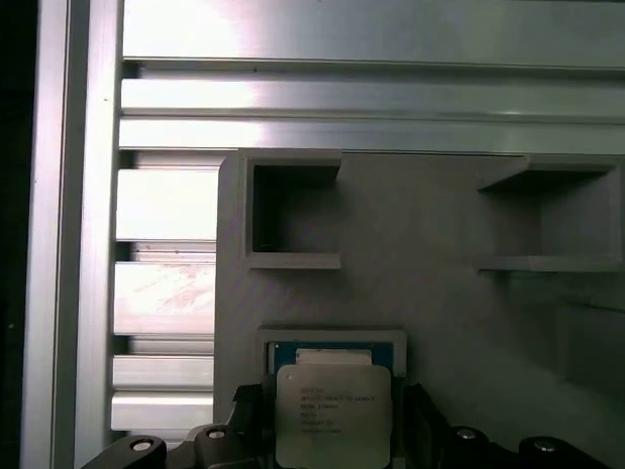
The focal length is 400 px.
1. What's the range from the camera to the surface at (441,95)?
About 178 millimeters
2. What's the range from the camera to the surface at (302,178)?
About 149 millimeters
3. What's the range from the camera to the surface at (472,381)?
About 164 millimeters
